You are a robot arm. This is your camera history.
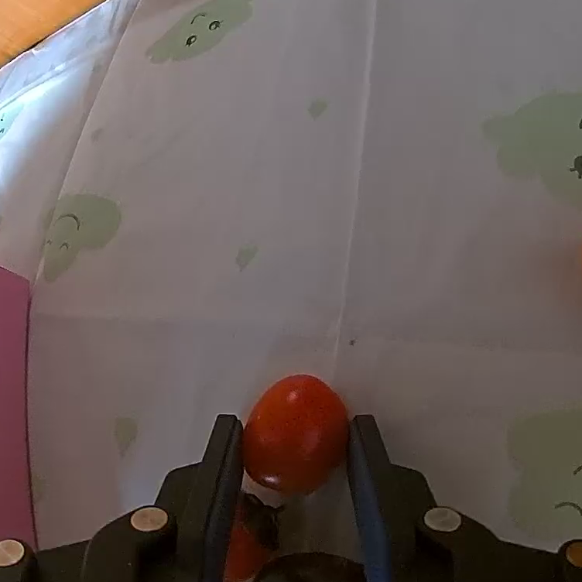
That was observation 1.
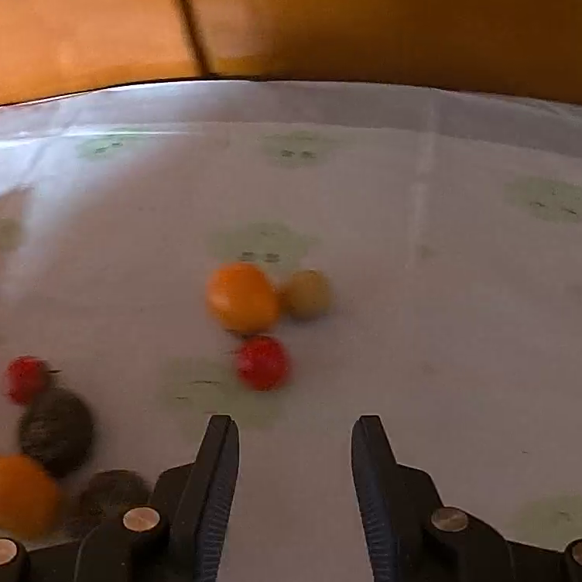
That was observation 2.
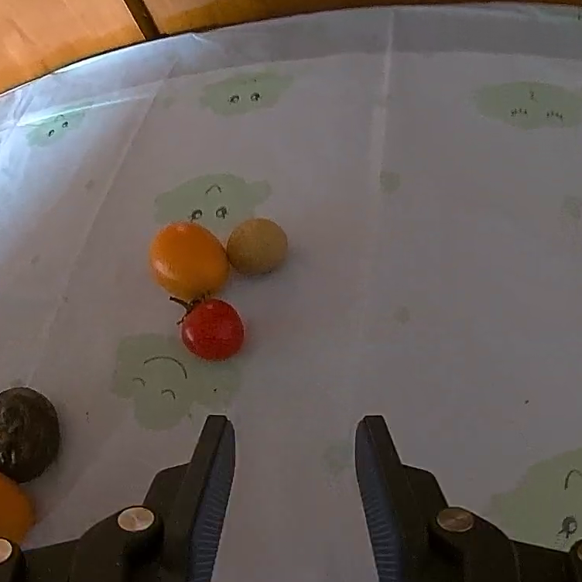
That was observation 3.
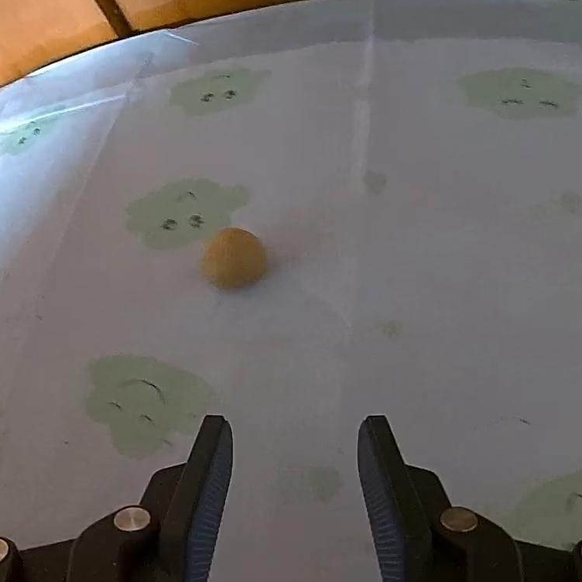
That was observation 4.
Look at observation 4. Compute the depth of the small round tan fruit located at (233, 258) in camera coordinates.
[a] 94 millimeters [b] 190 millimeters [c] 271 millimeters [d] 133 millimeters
b
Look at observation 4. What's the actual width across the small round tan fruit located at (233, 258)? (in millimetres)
28 millimeters
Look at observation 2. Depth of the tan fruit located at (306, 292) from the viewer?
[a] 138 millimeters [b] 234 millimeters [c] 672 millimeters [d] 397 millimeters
b
